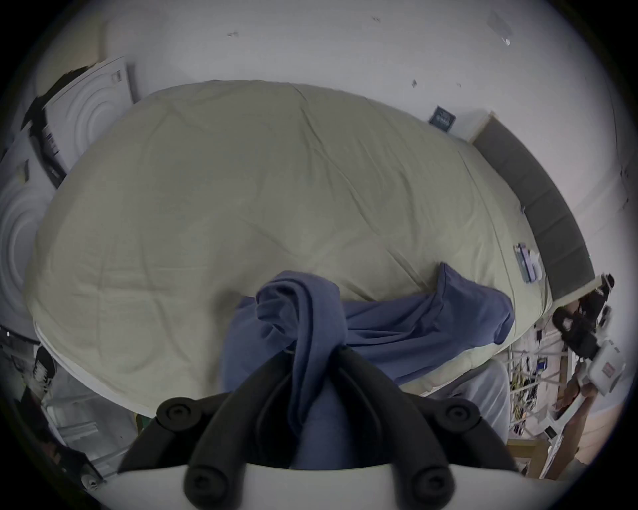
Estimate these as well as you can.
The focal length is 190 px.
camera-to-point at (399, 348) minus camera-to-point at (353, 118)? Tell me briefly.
-31.3 cm, approximately.
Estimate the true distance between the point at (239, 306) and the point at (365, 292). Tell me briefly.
About 15.4 cm.
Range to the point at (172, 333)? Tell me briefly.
It's about 15.9 cm away.
